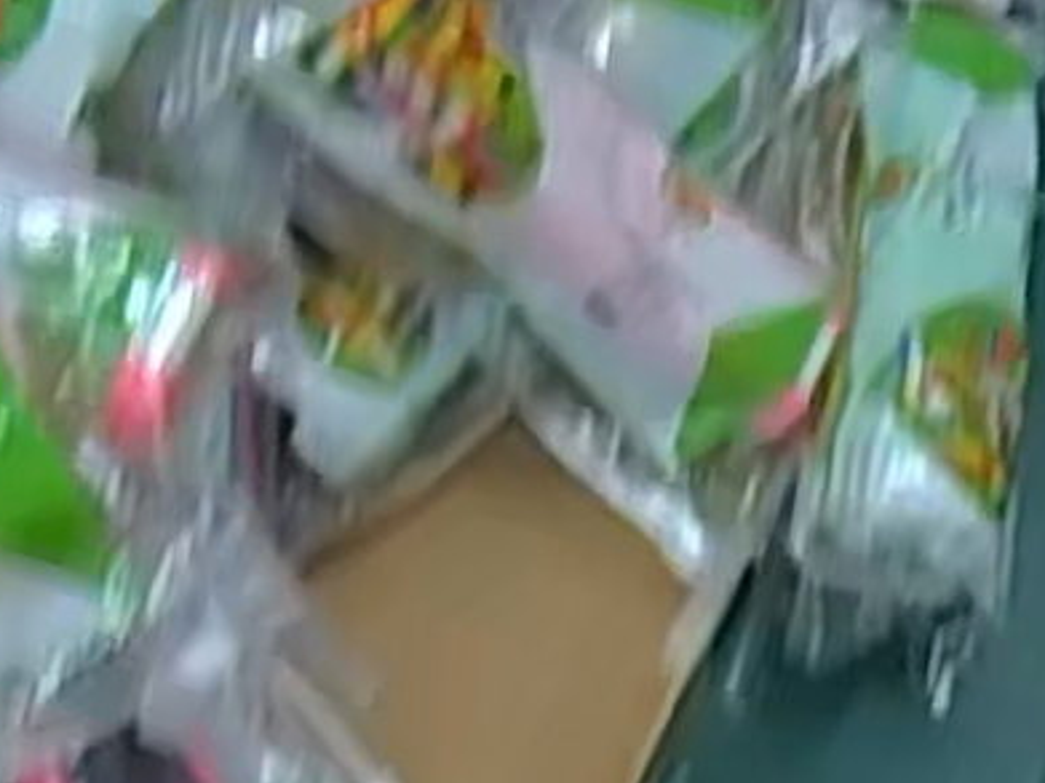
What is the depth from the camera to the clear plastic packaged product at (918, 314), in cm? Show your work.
Opposite edges: (949, 5), (864, 659)
True span across the line of sight ≈ 17.4 cm
Span in the image = √((949 − 864)² + (659 − 5)²) = 660 px
Focal length ≈ 2110 px
Depth = focal length × true span / span in the image = 2110 × 17.4 / 660 = 55.6 cm
